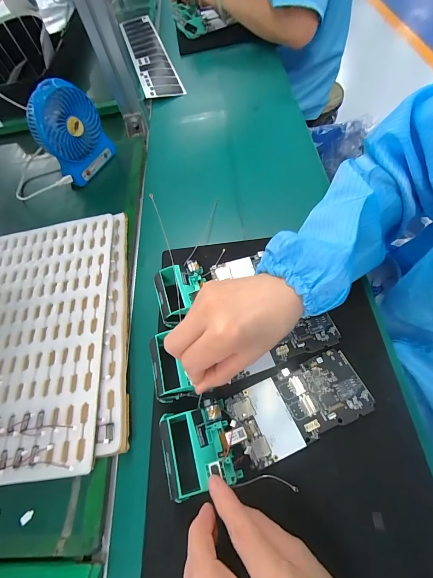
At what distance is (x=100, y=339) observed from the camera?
317 millimetres

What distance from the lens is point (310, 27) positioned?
583mm

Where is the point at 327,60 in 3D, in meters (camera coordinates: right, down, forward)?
(0.286, -0.589, 0.727)

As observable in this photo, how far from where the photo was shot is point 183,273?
1.098 ft

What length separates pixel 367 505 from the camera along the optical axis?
0.771 feet

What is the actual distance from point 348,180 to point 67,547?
0.412 meters

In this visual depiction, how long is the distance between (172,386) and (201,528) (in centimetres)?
10.9

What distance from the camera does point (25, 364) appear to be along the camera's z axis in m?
0.309

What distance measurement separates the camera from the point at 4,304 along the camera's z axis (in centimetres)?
35.2

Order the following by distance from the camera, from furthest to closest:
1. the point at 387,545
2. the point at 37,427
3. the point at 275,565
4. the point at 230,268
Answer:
the point at 230,268, the point at 37,427, the point at 387,545, the point at 275,565

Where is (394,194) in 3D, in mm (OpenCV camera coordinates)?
(175, -93, 276)

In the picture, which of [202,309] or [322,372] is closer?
[202,309]

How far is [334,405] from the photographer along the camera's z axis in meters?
0.271

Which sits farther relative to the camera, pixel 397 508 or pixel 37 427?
pixel 37 427

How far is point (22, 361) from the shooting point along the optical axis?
31.1 cm

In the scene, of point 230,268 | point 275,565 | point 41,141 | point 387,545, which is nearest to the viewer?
point 275,565

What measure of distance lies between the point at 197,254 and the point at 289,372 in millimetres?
193

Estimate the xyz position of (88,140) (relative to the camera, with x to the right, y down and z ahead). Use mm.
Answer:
(-208, -241, 459)

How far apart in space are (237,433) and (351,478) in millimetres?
103

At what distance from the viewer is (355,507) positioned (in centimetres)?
23.6

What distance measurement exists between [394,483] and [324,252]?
0.203 m

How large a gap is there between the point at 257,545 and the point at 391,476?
13.8 cm

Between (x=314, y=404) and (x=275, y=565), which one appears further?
(x=314, y=404)
